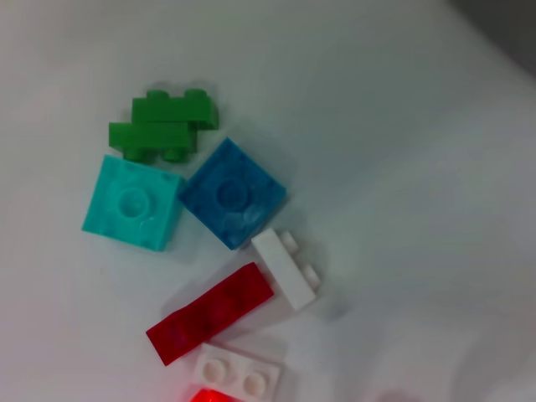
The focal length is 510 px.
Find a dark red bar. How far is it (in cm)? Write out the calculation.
Location: (244, 291)
Edges: (156, 348), (263, 278)
Span in pixels = √((263 - 156)² + (348 - 278)²) = 128 px
Actual span ≈ 4.8 cm
Distance from the camera = focal length × actual span / span in pixels = 510 × 4.8 / 128 = 19.1 cm
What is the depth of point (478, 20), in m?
0.205
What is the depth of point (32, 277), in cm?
20.9
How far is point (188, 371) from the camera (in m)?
0.200
